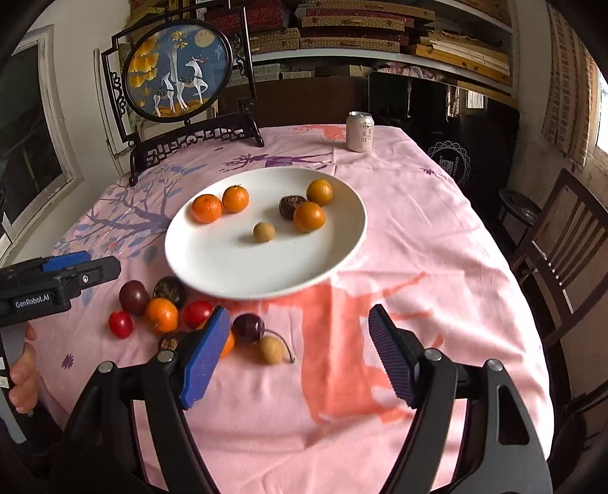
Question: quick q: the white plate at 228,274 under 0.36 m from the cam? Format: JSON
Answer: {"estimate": true}

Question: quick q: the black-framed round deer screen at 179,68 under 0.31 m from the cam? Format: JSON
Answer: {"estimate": false}

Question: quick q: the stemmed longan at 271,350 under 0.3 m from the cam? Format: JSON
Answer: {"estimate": true}

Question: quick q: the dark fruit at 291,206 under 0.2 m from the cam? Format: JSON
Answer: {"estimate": false}

